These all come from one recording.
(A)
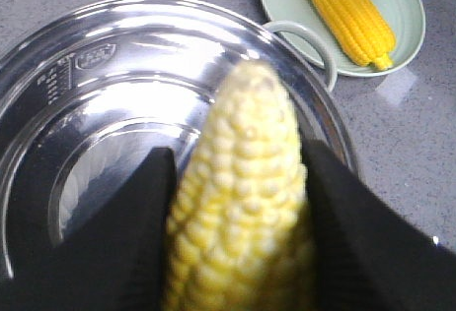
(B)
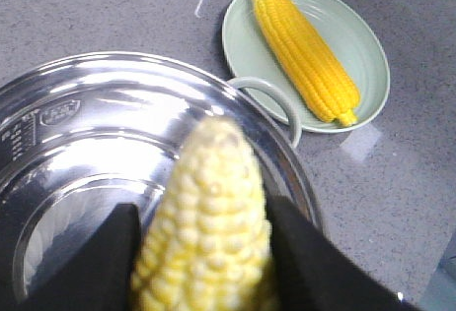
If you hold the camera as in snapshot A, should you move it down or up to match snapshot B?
up

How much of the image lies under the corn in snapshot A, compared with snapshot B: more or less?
more

